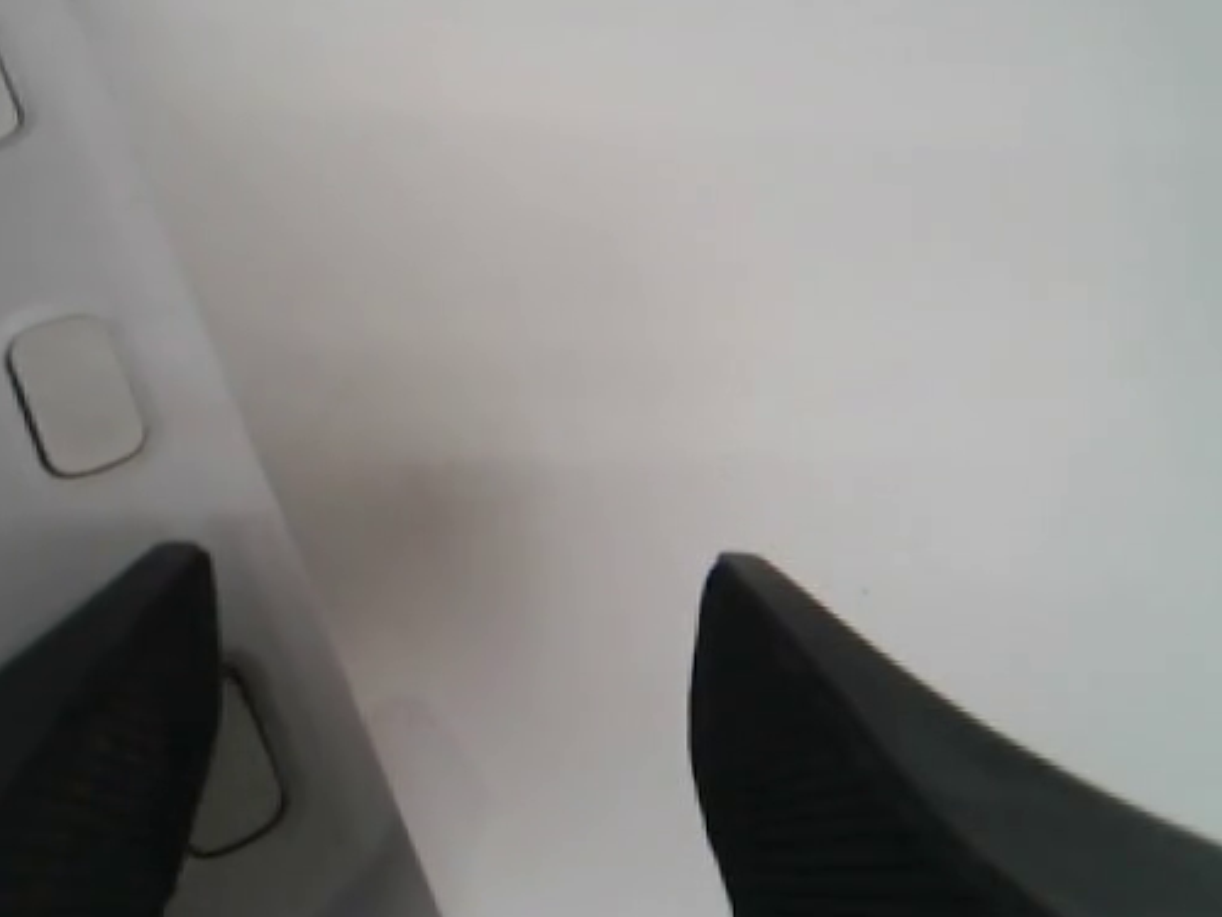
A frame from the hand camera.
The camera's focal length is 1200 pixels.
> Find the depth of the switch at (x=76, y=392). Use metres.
I'd estimate 0.123 m.
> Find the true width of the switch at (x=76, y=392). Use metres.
Maybe 0.010 m.
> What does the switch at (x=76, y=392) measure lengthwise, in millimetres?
Estimated 17 mm.
